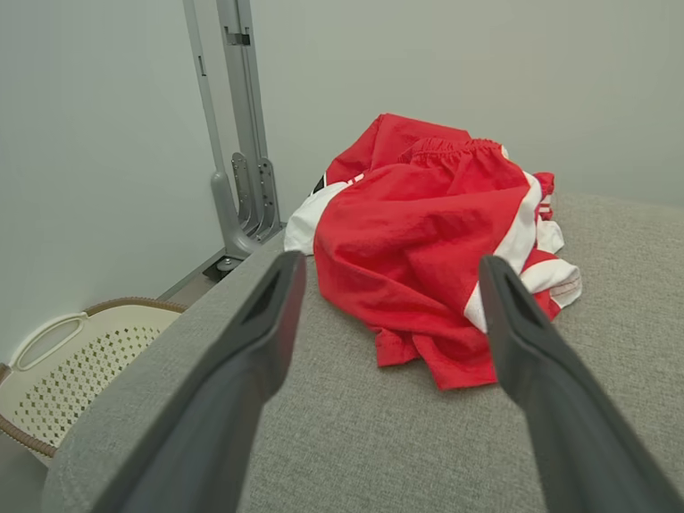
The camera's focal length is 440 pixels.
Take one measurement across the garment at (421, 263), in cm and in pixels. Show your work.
Physical size ≈ 15.2 cm
Endpoints: (363, 322), (518, 165)
Size in pixels = √((518 − 363)² + (322 − 165)²) = 221 px
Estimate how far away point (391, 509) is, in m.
0.193
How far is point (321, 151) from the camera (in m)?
0.802
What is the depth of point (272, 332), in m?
0.085
